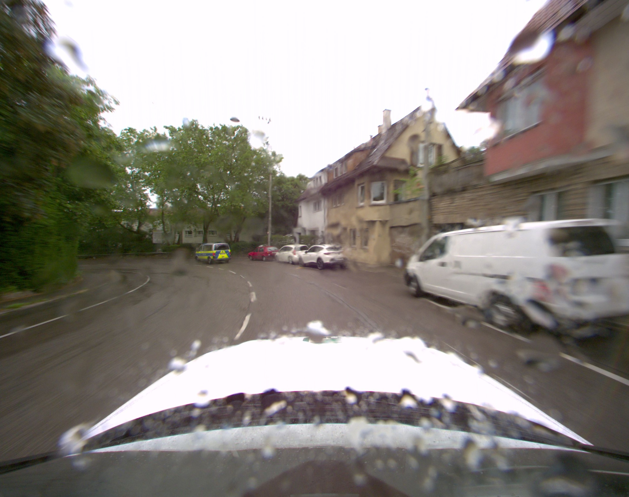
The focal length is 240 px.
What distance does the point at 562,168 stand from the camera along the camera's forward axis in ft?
20.5

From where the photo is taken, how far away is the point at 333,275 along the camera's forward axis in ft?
38.6

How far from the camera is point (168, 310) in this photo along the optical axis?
627cm

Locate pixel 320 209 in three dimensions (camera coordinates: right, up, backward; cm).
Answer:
(15, 377, -2386)

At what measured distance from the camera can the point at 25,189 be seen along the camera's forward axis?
827cm

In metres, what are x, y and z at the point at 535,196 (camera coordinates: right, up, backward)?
(6.82, 1.56, -7.40)

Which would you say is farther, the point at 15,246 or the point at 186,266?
the point at 186,266

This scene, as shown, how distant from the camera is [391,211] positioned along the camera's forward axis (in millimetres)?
14016

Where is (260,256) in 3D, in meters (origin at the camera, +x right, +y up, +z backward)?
(-5.62, -0.89, -22.61)

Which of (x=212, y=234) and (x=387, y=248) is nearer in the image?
(x=387, y=248)

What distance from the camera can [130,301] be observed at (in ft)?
25.2

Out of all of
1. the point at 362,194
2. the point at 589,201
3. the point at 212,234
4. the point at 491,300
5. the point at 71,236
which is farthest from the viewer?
the point at 212,234

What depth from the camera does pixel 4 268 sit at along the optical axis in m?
8.37

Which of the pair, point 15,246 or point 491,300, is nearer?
point 491,300

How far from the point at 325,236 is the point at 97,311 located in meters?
17.5

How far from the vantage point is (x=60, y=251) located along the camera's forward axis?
415 inches

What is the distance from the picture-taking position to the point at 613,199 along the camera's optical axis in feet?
17.7

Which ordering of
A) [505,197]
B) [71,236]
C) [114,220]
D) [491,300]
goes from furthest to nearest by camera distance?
[114,220], [71,236], [505,197], [491,300]

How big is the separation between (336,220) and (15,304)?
17.3 metres

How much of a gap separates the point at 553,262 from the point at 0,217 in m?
14.7

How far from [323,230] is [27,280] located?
60.1 feet

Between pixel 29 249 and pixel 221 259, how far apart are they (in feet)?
43.2

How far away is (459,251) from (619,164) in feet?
13.1
